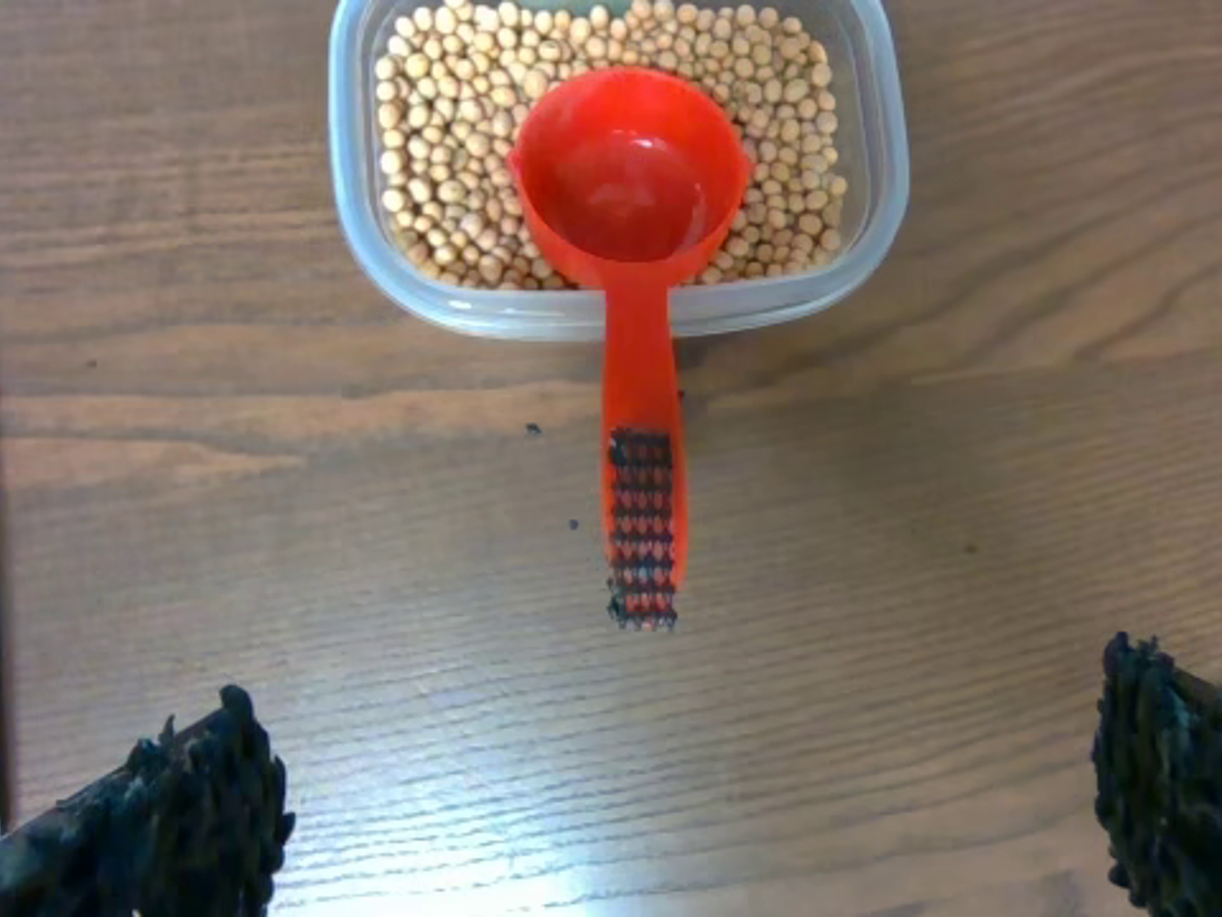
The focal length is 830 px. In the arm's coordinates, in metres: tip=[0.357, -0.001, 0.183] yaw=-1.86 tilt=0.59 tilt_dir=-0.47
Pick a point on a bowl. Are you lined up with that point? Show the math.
Bowl: at (749, 304)
Spot straight below the gripper: (593, 641)
Error right in the image ≈ 0.037 m
Error up in the image ≈ 0.096 m
Image right, in the arm's axes = (cos(yaw), sin(yaw)) = (cos(-1.86), sin(-1.86)) = (-0.285, -0.958)
Image up, in the arm's axes = (-sin(yaw), cos(yaw)) = (0.958, -0.285)
Move = error right × image right + error up × image up = 0.037 × (-0.285, -0.958) + 0.096 × (0.958, -0.285) = (0.081, -0.063) m
Goal = tip + move = (0.357, -0.001) + (0.081, -0.063) = (0.438, -0.064) m
Length of the move = √(0.081² + (-0.063)²) = 0.103 m
Lined up (within 0.02 m)? 0.103 ≥ 0.02, so no
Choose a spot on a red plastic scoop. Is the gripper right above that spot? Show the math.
Red plastic scoop: at (630, 166)
Spot straight below the gripper: (593, 641)
Error right in the image ≈ 0.005 m
Error up in the image ≈ 0.139 m
Image right, in the arm's axes = (cos(yaw), sin(yaw)) = (cos(-1.86), sin(-1.86)) = (-0.285, -0.958)
Image up, in the arm's axes = (-sin(yaw), cos(yaw)) = (0.958, -0.285)
Move = error right × image right + error up × image up = 0.005 × (-0.285, -0.958) + 0.139 × (0.958, -0.285) = (0.132, -0.044) m
Goal = tip + move = (0.357, -0.001) + (0.132, -0.044) = (0.489, -0.045) m
Length of the move = √(0.132² + (-0.044)²) = 0.139 m
Lined up (within 0.02 m)? 0.139 ≥ 0.02, so no
